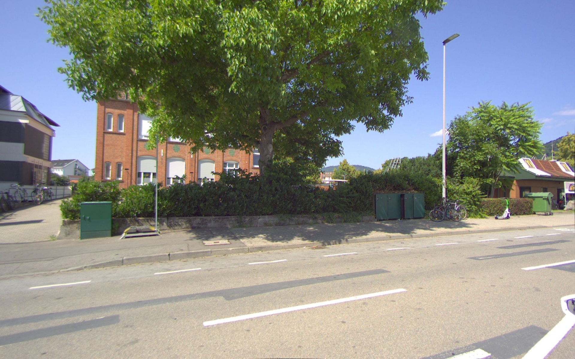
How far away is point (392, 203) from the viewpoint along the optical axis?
14418 millimetres

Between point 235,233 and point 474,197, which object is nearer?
point 235,233

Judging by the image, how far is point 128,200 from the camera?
997 centimetres

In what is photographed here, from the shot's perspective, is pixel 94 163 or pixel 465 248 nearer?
pixel 465 248

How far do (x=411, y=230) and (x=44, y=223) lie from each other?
14406 mm

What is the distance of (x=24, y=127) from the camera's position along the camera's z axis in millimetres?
26239

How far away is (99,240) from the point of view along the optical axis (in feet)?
28.6

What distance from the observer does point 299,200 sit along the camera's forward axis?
12144mm

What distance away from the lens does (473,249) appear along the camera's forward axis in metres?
7.62

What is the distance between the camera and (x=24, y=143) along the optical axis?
26.3 metres

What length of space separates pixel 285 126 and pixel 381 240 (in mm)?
7771

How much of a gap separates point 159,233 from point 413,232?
8748 millimetres

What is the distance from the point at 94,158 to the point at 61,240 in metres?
20.9

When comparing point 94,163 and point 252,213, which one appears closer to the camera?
point 252,213

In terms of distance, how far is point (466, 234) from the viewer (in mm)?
10625

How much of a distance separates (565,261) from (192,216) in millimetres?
10129

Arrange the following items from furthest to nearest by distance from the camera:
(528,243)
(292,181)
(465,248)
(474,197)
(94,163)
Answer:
(94,163)
(474,197)
(292,181)
(528,243)
(465,248)

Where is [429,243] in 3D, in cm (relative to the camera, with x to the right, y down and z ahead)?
(408, 175, 863)

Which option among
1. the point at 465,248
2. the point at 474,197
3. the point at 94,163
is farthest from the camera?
the point at 94,163

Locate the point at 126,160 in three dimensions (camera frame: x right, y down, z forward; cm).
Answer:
(-1516, -190, 2740)

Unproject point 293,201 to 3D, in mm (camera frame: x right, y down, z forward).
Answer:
(177, 796, 12064)

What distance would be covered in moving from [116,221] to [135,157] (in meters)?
20.8

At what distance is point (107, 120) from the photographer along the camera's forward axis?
26916 mm
